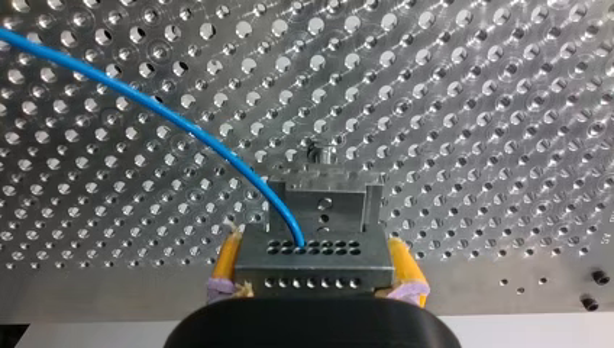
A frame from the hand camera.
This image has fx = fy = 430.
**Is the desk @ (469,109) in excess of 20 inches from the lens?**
no

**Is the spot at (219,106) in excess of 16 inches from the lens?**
no

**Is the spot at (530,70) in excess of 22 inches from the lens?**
no

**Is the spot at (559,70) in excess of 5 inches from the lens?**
yes

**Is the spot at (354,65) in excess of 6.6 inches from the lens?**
yes

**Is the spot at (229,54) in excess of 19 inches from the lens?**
no

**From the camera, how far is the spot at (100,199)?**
That's 12.2 inches.

